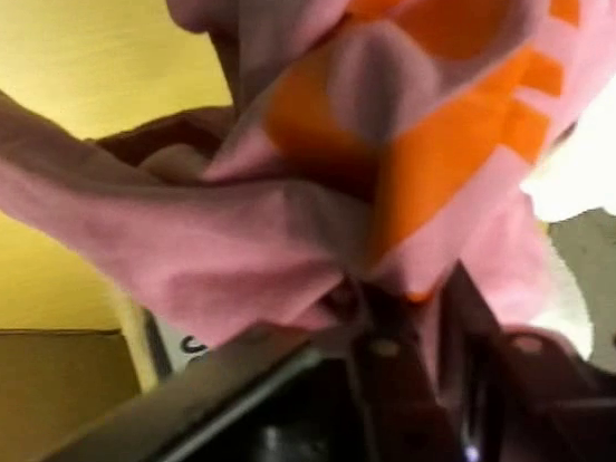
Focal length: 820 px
Query: What's the camera's distance to the point at [414, 138] (cm)?
Result: about 14.8 centimeters
Query: depth from camera for the point at [138, 50]
I need it in cm.
Result: about 54.9 centimeters
Query: Check the photo: how much farther is the point at [6, 325] than the point at [330, 271] (cm)?
Result: about 48.1 centimeters
